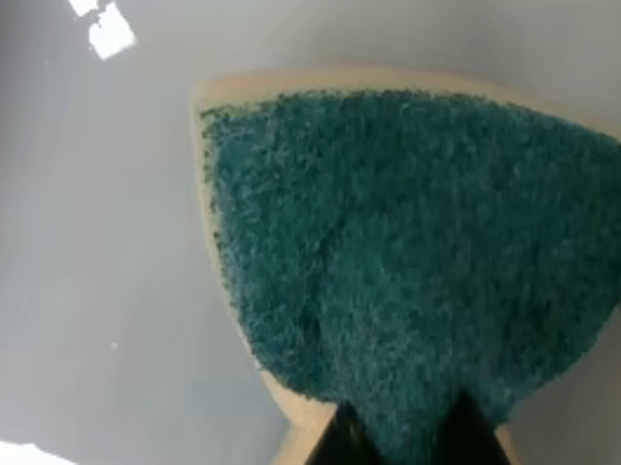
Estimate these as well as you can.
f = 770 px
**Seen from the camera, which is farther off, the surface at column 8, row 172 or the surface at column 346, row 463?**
The surface at column 8, row 172 sits farther back.

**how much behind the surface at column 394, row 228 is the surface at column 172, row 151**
Approximately 0.033 m.

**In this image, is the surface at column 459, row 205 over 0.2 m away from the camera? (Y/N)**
N.

